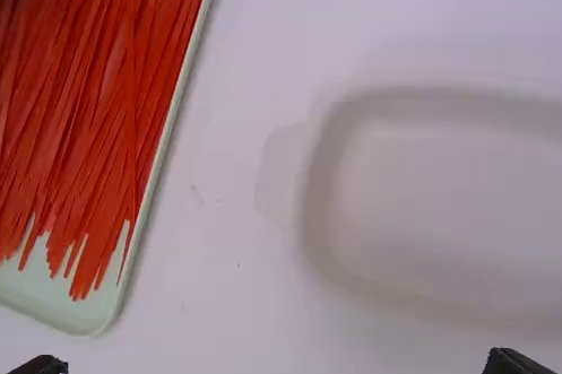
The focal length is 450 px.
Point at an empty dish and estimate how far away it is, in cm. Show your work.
Pixel: (450, 211)
Edges: (456, 318), (482, 90)
Apparent span = sqrt((482 - 456)^2 + (318 - 90)^2) = 229 px
True span ≈ 14.3 cm
Depth = focal length * true span / apparent span = 450 * 14.3 / 229 = 28.1 cm
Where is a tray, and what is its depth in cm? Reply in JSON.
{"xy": [77, 305], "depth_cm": 34.0}
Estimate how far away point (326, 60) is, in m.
0.31
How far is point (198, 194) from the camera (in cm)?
32.4
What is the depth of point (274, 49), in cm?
32.1
